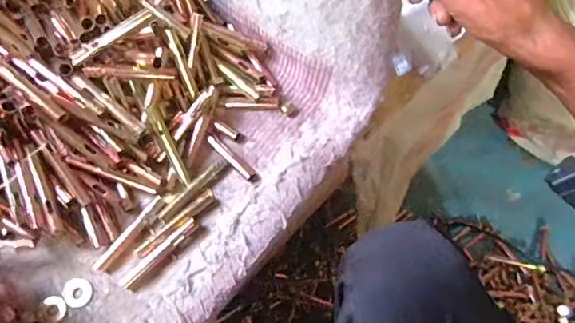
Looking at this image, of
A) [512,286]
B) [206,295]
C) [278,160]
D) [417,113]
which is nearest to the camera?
[206,295]

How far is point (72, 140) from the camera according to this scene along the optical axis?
0.421 m

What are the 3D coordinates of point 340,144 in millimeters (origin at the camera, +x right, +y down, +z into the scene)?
(54, -17, 469)

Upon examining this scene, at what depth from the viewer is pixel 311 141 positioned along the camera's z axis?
47.2 centimetres

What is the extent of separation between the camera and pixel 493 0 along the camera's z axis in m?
0.330

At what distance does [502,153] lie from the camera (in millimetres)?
1045

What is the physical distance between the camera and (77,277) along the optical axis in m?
0.431

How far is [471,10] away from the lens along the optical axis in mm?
336

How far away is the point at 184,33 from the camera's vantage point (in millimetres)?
450

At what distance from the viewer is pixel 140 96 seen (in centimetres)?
45.2

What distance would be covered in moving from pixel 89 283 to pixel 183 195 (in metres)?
0.116

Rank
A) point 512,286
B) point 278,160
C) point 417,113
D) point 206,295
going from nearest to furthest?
point 206,295, point 278,160, point 417,113, point 512,286

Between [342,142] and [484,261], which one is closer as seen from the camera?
[342,142]

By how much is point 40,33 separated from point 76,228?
7.60 inches

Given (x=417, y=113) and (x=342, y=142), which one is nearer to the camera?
(x=342, y=142)

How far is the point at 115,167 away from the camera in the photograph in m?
0.441

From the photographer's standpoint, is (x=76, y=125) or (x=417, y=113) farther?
(x=417, y=113)

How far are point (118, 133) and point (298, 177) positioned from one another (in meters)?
0.174

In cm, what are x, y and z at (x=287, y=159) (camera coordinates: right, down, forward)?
(0.0, -0.2, 46.2)

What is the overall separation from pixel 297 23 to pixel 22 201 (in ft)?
0.974

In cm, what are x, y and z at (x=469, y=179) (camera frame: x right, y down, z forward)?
(40.4, 4.0, 103.5)

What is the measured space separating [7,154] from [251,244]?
226mm

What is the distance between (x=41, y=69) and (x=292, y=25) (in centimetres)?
23.8
